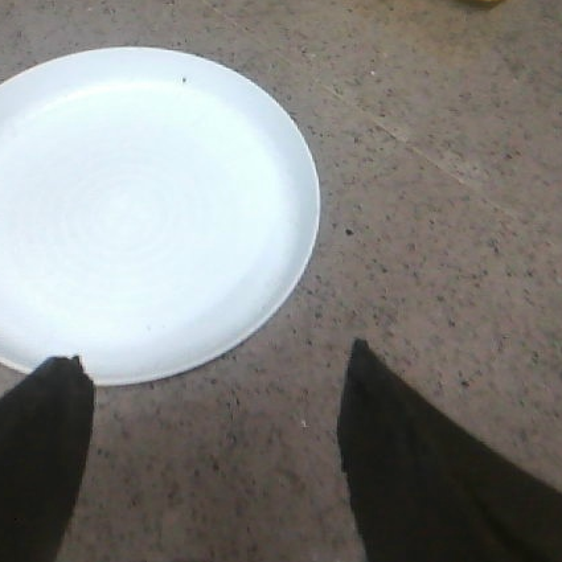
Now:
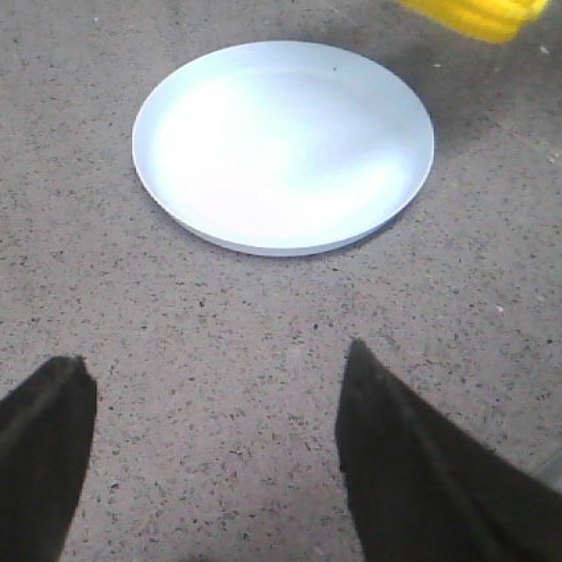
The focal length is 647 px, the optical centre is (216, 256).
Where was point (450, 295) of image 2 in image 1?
hidden
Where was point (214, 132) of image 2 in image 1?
[36, 192]
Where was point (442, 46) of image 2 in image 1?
[313, 28]
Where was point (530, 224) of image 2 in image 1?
[443, 276]
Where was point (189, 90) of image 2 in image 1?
out of view
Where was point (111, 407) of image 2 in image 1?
out of view
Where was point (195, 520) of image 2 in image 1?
out of view
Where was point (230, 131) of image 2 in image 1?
[57, 188]
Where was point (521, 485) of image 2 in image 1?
on the gripper
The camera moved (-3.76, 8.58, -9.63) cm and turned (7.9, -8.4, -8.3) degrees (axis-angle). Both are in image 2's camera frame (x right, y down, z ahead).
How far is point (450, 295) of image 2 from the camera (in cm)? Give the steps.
Match in image 1: hidden, so can't triangulate
Depth by eye ≈ 34.6 cm
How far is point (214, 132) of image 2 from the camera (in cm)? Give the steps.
Match in image 1: (36, 192)
Lens distortion: small
With the camera's turn undone = (36, 192) rotated by (-7.9, 8.4, 8.3) degrees = (140, 264)
Shift in y = 264 − 132 = 132 px
Pixels from centre = 264 − 256 = 8 px
Depth = (focal length × move down − pixels from centre × move ahead) ÷ shift = (647 × 8.58 − 8 × (-9.63)) ÷ 132 = (5551.26 − (-77.04)) ÷ 132 = 5628.3 ÷ 132 = 42.6 cm
